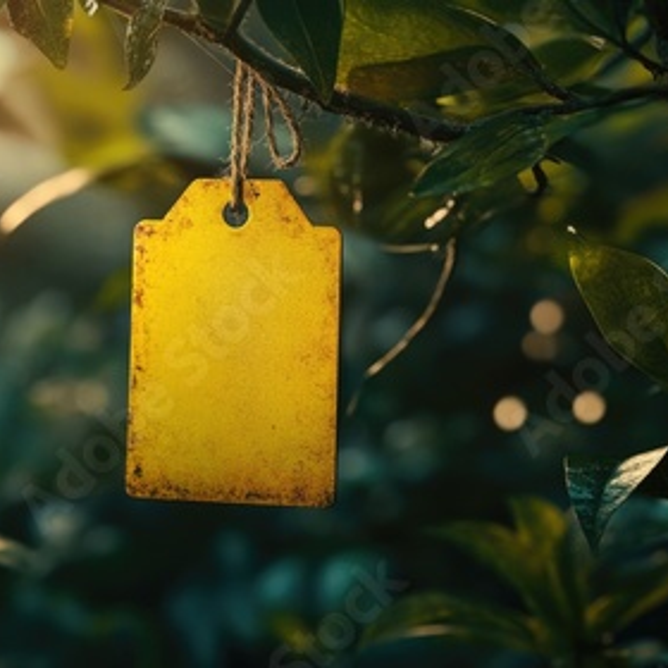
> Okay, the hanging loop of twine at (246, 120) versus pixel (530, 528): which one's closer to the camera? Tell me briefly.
The hanging loop of twine at (246, 120), it seems.
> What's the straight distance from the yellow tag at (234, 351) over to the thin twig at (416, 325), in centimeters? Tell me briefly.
About 6.5 cm, straight-line.
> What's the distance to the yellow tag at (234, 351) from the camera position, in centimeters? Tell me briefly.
The yellow tag at (234, 351) sits about 64.5 cm away.
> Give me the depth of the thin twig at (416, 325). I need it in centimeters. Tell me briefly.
67.1 cm or so.
